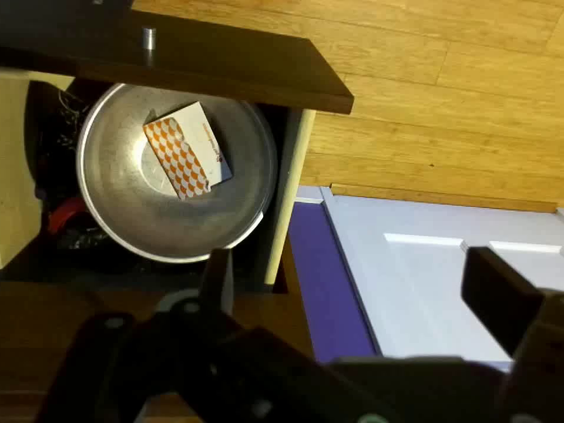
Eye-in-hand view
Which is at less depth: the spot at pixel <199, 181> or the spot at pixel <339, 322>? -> spot at pixel <199, 181>
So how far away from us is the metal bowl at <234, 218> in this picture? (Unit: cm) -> 47.1
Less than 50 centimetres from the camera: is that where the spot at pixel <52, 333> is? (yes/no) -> yes
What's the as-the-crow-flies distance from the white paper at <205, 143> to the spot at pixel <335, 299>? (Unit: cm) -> 73.5
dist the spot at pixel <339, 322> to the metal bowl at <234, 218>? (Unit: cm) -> 66.0
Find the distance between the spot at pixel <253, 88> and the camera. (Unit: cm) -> 34.2
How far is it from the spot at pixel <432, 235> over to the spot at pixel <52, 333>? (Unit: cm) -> 129.4
